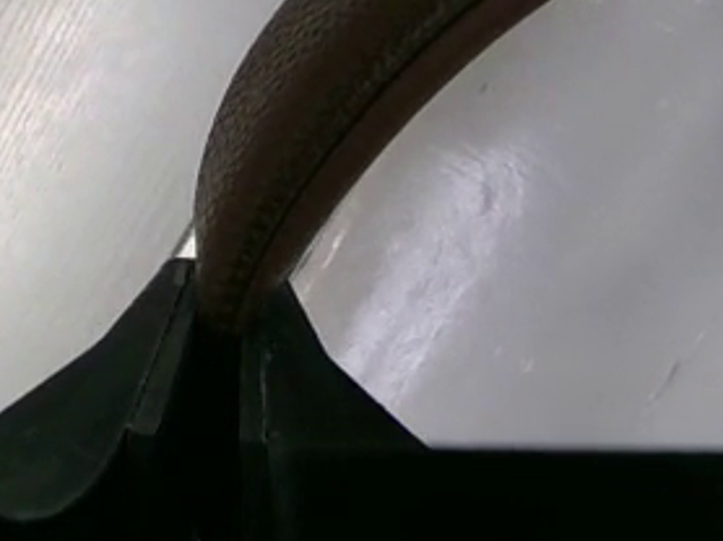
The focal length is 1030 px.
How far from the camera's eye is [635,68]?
0.375 m

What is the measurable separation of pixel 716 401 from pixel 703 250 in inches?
2.48

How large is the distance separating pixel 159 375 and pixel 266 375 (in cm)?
1.0

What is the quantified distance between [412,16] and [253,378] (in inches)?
1.66

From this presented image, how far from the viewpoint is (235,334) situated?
0.115 meters

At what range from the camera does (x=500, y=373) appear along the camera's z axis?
0.404 metres

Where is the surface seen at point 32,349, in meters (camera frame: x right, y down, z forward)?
(-0.125, 0.030, 0.383)

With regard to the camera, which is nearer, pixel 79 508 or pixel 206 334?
pixel 79 508

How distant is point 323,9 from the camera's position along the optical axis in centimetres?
11.8

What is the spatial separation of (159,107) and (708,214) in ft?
0.684

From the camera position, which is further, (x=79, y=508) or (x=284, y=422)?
(x=284, y=422)

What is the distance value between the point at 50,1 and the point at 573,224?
0.208m

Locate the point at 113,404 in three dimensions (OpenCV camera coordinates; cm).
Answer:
(-2.2, 1.2, 9.1)

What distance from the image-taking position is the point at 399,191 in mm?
377

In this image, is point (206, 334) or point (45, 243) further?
point (45, 243)

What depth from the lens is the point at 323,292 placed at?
1.262ft

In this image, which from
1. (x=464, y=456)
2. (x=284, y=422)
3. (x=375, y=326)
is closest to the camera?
(x=464, y=456)

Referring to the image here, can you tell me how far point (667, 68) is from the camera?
37.7 cm

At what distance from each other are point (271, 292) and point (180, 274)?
19mm

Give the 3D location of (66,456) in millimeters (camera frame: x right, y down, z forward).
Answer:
(-23, 14, 78)

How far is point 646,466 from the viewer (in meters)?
0.036

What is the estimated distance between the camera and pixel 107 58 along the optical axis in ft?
1.163

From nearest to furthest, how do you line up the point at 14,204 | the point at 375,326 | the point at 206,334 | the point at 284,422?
the point at 284,422 < the point at 206,334 < the point at 14,204 < the point at 375,326
